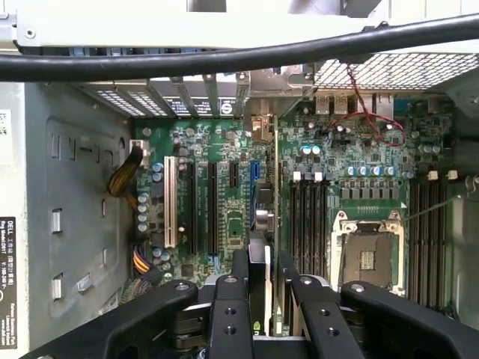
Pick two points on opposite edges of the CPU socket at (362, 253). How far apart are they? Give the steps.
Real size ~ 7.8 cm
Edge pixels: (330, 253), (403, 253)
Apparent size = 403 - 330 = 73 px
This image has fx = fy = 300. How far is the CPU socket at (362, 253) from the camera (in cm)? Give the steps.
Distance from the camera = focal length * real size / apparent size = 300 * 7.8 / 73 = 32.1 cm
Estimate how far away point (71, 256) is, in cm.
18.2
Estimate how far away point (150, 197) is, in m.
0.29
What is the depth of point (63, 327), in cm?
17.5
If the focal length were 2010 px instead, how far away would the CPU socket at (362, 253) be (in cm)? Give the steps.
Distance from the camera = focal length * real size / apparent size = 2010 * 7.8 / 73 = 214.8 cm
